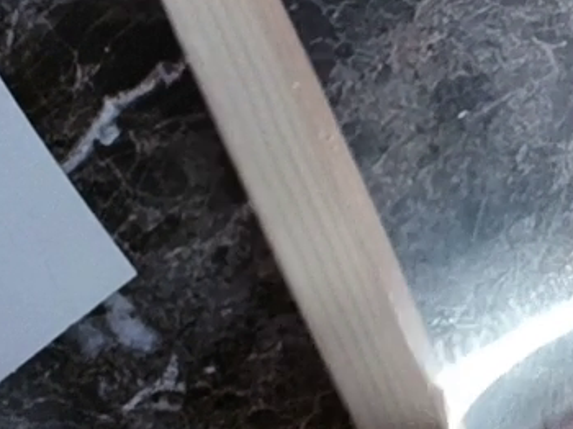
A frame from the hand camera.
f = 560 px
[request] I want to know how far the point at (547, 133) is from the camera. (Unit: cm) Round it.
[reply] Approx. 11cm.
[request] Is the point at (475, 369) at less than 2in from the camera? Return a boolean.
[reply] False
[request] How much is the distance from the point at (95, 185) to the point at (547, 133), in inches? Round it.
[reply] Approx. 4in.
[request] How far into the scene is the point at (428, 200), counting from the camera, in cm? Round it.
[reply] Approx. 11cm.
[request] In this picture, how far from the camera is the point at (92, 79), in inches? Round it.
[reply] Approx. 4in.
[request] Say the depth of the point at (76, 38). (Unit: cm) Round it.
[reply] Approx. 11cm.
